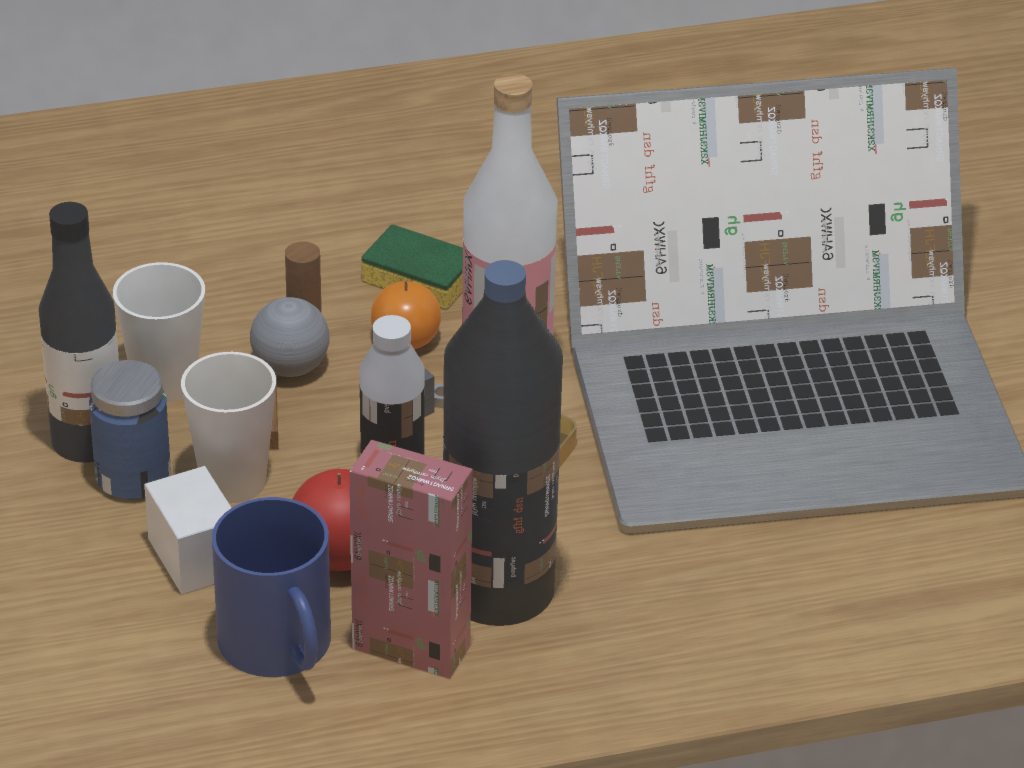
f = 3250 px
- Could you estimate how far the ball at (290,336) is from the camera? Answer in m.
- 2.69 m
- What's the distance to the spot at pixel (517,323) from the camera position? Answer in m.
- 2.35 m
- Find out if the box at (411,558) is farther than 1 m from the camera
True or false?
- true
